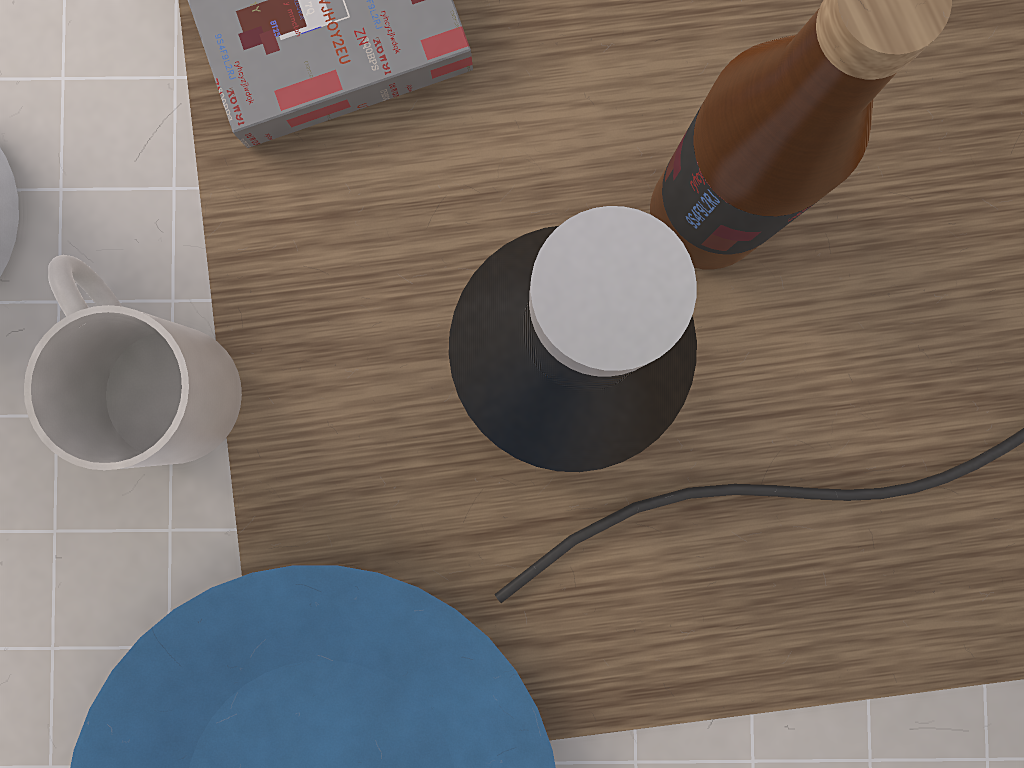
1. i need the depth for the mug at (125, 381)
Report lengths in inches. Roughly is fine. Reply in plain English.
18 inches.
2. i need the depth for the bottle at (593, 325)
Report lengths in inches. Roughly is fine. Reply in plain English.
7 inches.
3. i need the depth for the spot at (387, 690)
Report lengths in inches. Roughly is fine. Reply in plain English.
18 inches.
